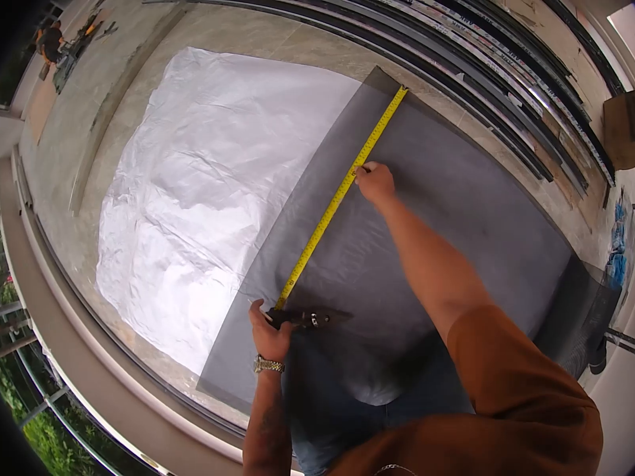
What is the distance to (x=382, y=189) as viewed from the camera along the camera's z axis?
458 millimetres

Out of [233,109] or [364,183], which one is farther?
[233,109]

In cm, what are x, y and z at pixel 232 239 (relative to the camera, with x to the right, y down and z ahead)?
(-23.0, 0.4, 63.1)

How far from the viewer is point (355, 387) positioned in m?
0.666

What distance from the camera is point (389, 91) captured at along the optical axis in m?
0.597

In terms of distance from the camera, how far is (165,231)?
65.4 centimetres

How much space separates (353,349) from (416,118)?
0.691 m

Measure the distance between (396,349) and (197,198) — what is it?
0.731 m

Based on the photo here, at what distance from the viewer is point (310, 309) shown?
640 millimetres

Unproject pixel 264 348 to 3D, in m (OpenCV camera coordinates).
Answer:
(-0.116, 0.234, 0.475)

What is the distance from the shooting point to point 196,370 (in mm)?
697

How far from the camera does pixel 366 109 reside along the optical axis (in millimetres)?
588

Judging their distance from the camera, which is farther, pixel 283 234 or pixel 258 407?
pixel 283 234

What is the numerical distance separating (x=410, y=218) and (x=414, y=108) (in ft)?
1.333

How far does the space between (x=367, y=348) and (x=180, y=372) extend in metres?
0.698

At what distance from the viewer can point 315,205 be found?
61.4cm

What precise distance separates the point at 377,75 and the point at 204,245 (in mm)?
700

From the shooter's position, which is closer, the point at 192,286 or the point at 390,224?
the point at 390,224

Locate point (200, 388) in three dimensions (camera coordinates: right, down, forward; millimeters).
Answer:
(-444, 548, 694)

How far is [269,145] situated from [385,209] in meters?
0.366

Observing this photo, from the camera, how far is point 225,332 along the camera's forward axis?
2.172ft
